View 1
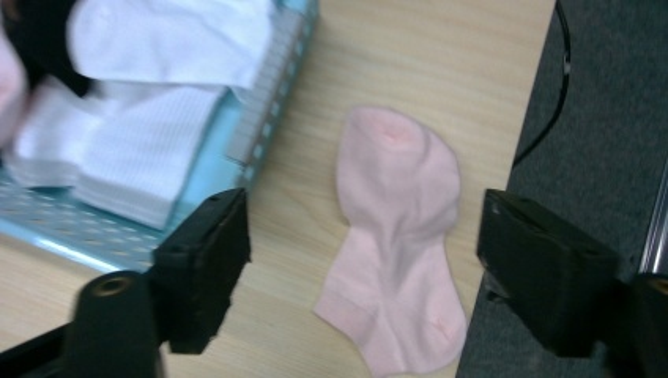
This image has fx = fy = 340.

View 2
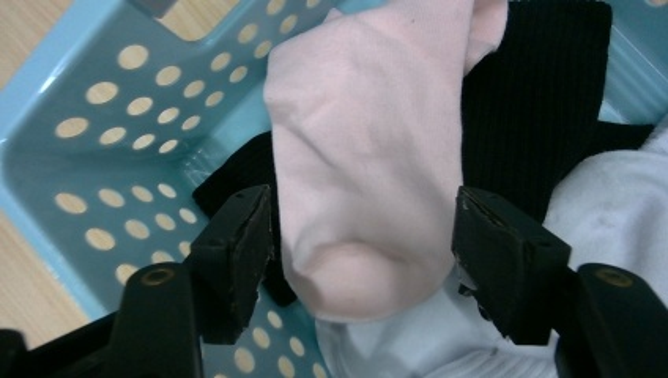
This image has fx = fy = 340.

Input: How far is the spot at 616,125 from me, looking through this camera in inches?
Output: About 5.4 inches
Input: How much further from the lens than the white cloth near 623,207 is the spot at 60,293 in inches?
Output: About 2.7 inches
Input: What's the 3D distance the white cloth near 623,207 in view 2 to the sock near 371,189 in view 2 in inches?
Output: About 3.5 inches
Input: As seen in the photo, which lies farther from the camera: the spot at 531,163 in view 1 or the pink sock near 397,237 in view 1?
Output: The spot at 531,163 in view 1
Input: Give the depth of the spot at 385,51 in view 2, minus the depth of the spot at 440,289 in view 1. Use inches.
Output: -4.0 inches
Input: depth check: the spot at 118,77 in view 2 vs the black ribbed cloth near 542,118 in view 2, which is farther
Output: The black ribbed cloth near 542,118 in view 2
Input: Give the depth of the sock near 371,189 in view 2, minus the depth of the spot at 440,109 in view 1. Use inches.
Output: -4.3 inches
